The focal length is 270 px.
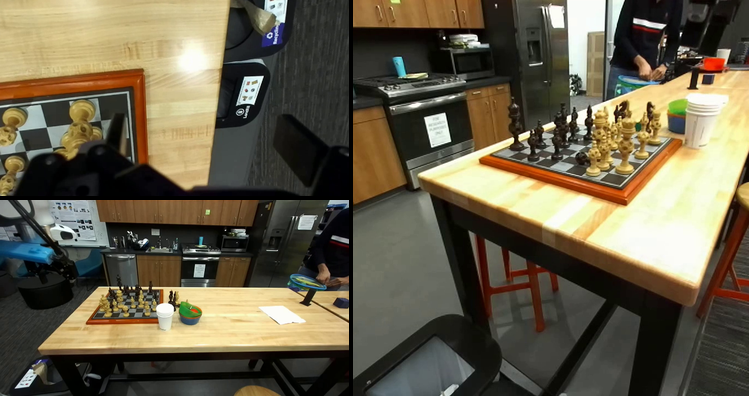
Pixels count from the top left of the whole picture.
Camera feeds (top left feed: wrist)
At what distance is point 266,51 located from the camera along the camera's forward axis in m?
0.983

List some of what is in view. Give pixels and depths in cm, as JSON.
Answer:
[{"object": "Recycling bin", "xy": [255, 46], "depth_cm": 96.1}, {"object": "chess board", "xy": [62, 85], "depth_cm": 36.2}, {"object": "Landfill bin", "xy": [235, 119], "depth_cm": 113.1}]

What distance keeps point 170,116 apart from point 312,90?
5.576 feet

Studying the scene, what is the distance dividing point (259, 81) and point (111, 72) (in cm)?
77.5

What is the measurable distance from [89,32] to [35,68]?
0.297 feet

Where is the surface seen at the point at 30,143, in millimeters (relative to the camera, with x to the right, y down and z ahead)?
(-215, 69, 390)

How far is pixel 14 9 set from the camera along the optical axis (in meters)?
0.314

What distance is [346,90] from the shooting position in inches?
76.84

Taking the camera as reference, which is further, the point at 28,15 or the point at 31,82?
the point at 31,82

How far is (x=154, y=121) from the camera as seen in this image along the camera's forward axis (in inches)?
17.59

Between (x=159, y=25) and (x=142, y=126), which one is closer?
(x=159, y=25)

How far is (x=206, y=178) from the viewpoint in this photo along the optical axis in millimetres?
545

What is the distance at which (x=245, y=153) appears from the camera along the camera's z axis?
2.048m

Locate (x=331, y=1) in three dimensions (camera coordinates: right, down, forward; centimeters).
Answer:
(86.3, -53.5, 158.0)

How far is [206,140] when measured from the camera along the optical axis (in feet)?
1.624

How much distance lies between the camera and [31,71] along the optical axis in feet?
1.170

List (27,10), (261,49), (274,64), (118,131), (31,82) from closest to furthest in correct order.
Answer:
1. (118,131)
2. (27,10)
3. (31,82)
4. (261,49)
5. (274,64)

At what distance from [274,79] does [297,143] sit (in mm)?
1710
